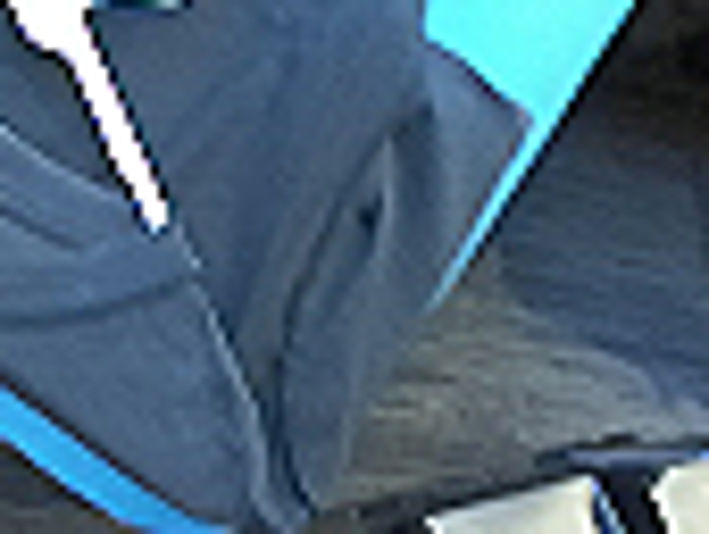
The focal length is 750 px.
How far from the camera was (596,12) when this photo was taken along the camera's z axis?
0.492 meters

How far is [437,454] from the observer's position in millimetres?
899

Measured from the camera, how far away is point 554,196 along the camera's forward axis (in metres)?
1.110

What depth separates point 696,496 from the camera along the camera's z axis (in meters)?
0.669

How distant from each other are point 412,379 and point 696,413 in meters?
0.414

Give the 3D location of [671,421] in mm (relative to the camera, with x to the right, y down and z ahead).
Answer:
(412, 204, 1041)

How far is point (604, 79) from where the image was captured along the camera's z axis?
1217 millimetres

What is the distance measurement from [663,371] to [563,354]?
0.146m

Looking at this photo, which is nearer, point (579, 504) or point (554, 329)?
point (579, 504)

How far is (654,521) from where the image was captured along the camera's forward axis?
2.140ft

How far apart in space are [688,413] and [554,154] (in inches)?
15.61

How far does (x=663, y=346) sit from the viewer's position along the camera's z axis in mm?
1083

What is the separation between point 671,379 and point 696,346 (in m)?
0.075

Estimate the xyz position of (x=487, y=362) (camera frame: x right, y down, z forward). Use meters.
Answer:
(0.165, 0.122, 0.973)

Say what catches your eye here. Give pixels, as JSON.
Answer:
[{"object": "thin white hanger", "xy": [62, 20]}, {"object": "garment", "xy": [95, 246]}]

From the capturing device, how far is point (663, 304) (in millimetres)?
1118
